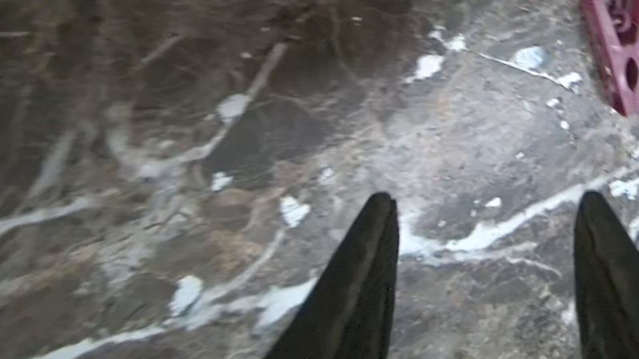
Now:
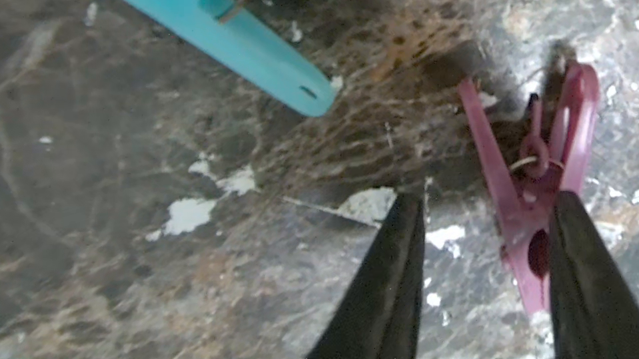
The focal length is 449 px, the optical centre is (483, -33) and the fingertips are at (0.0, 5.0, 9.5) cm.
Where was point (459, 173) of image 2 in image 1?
[575, 37]
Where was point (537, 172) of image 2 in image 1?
[622, 29]
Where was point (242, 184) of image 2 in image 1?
[457, 45]
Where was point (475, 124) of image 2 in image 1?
out of view
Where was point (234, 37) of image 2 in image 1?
out of view
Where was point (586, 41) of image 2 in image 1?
out of view
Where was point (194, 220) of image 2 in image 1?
[431, 69]
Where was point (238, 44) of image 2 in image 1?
out of view
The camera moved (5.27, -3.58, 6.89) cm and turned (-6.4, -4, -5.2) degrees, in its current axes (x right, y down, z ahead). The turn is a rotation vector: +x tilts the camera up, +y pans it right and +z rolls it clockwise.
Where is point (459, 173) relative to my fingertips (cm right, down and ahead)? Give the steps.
In image 1: (575, 37)
Lens distortion: small
Without the rotation = (575, 37) rotated by (6.4, 4, 5.2) degrees = (602, -3)
Parallax in y = -3 − 173 = -176 px
Pixels from centre = -3 − (-33) = 30 px
Depth = (focal length × move down − pixels from centre × move ahead) / parallax = (449 × (-3.58) − 30 × 6.89) / (-176) = (-1607.42 − 206.7) / (-176) = -1814.12 / (-176) = 10.3 cm
Right of the camera ≈ -0.6 cm
Down from the camera ≈ 4.4 cm
From the fingertips = (right, down, depth) − fingertips = (-0.6, 4.4, 10.3) − (0.0, 5.0, 9.5) = (-0.6, -0.6, 0.8) cm
Between the fingers? maybe
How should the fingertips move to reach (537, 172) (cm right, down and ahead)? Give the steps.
In image 1: (622, 29)
Lens distortion: small
Without the rotation = (622, 29) rotated by (6.4, 4, 5.2) degrees = (651, -7)
Parallax in y = -7 − 172 = -179 px
Pixels from centre = -7 − (-33) = 26 px
Depth = (focal length × move down − pixels from centre × move ahead) / parallax = (449 × (-3.58) − 26 × 6.89) / (-179) = (-1607.42 − 179.14) / (-179) = -1786.56 / (-179) = 10.0 cm
Right of the camera ≈ 1.2 cm
Down from the camera ≈ 4.3 cm
From the fingertips = (right, down, depth) − fingertips = (1.2, 4.3, 10.0) − (0.0, 5.0, 9.5) = (1.2, -0.7, 0.5) cm
Between the fingers? maybe
